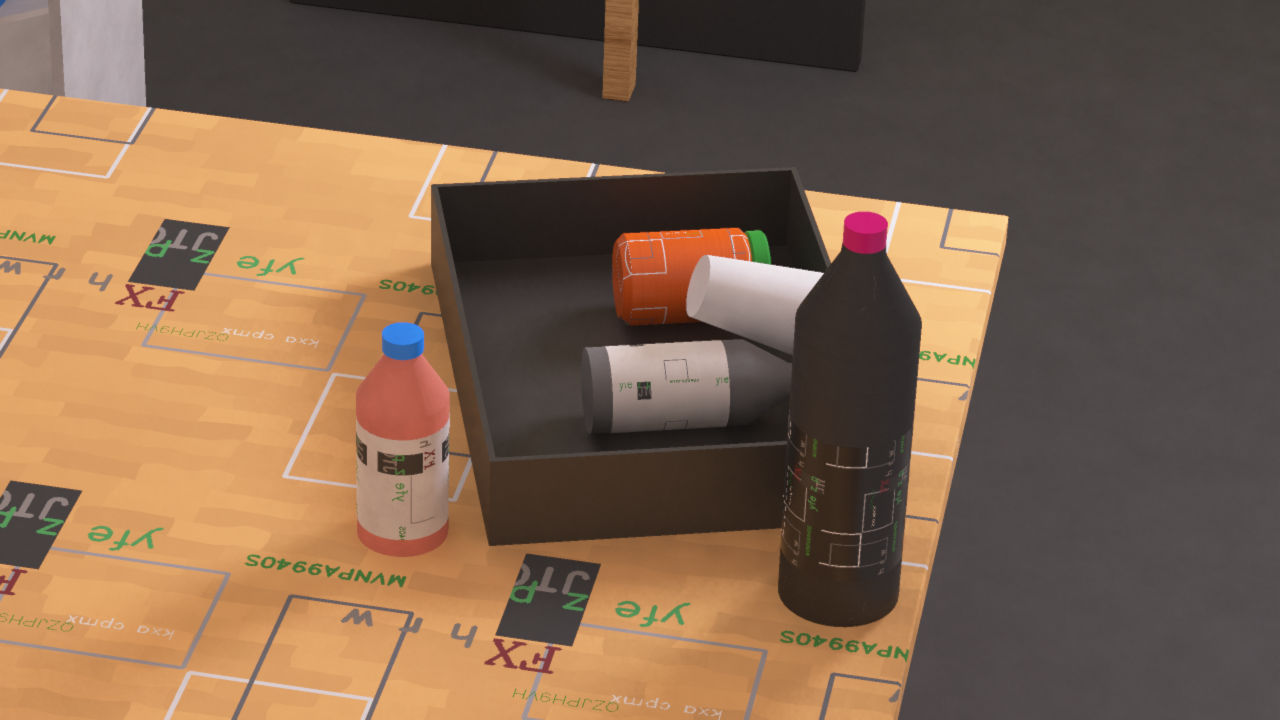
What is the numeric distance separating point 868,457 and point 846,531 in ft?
0.21

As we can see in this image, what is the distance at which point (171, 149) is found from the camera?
10.975 feet

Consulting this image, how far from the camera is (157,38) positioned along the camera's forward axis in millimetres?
4909

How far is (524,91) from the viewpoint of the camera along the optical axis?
4.83 metres

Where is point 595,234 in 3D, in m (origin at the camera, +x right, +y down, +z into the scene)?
(-0.036, -0.103, 3.205)

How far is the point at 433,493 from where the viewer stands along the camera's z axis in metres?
2.84

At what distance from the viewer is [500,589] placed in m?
2.83

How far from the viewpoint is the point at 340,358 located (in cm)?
307.7

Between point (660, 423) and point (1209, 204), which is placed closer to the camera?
point (660, 423)

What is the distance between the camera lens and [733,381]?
2.97m

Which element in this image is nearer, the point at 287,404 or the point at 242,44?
the point at 287,404

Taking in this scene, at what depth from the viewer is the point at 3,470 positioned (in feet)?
9.62

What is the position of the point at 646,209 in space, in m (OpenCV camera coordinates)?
(0.005, -0.123, 3.200)

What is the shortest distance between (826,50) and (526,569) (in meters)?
2.13

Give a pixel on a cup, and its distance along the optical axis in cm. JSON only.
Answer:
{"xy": [749, 298], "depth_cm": 297.7}

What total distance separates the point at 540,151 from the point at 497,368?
5.426 ft

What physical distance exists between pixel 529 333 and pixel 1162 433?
4.261 feet

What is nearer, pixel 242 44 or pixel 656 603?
pixel 656 603
